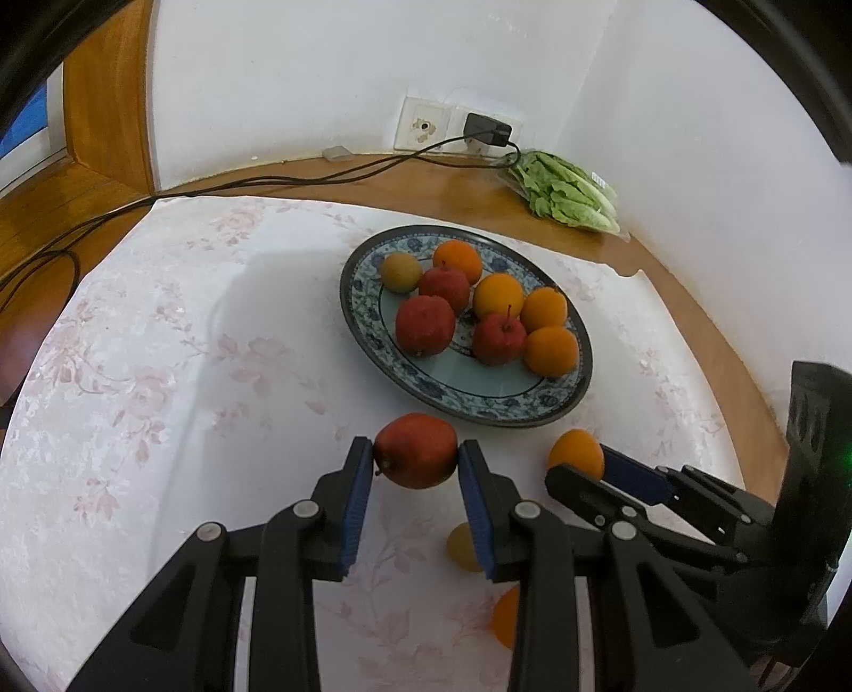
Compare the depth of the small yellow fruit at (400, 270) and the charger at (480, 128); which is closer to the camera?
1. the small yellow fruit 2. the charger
1.

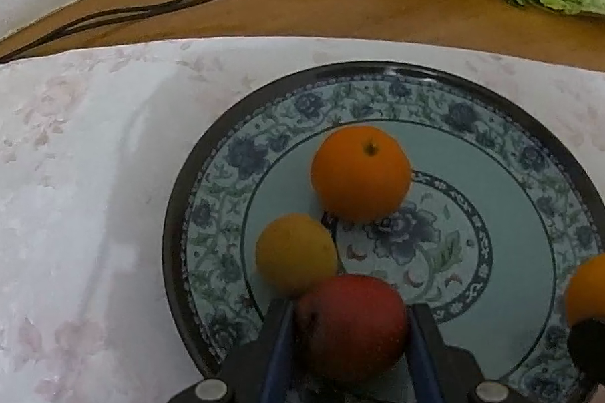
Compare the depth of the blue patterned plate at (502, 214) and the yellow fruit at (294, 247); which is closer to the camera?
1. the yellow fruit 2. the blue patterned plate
1.

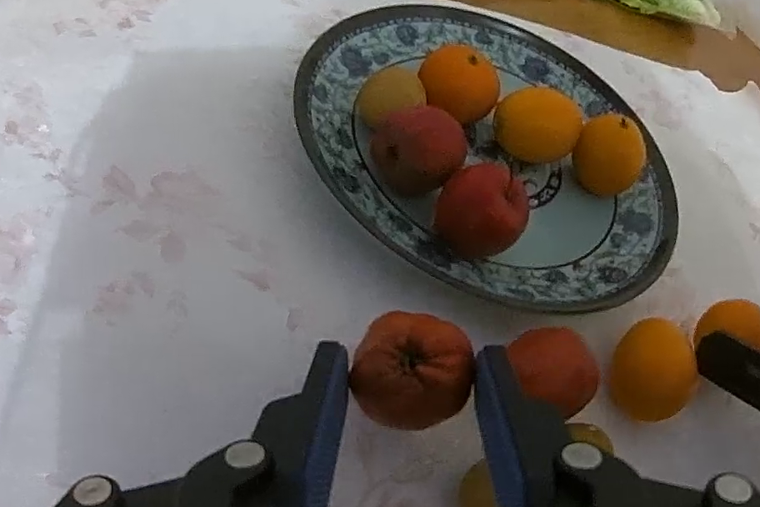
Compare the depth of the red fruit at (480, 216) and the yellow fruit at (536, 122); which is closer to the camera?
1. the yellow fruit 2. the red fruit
2.

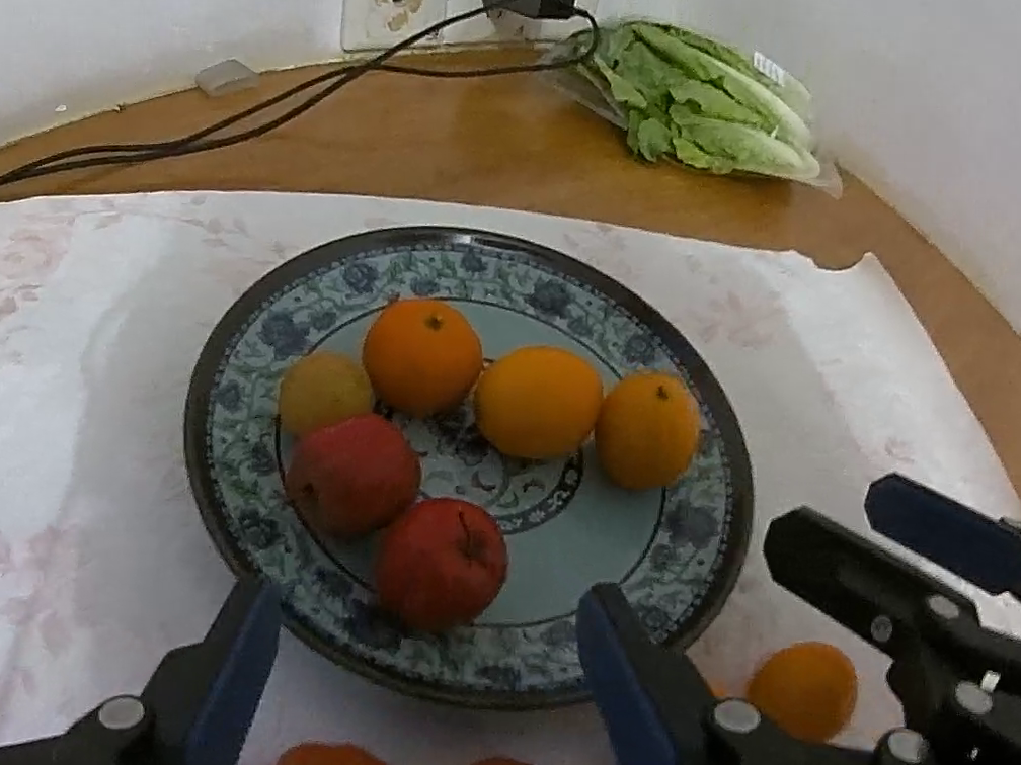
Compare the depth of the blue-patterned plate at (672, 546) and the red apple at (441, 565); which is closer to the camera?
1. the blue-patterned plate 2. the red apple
2.

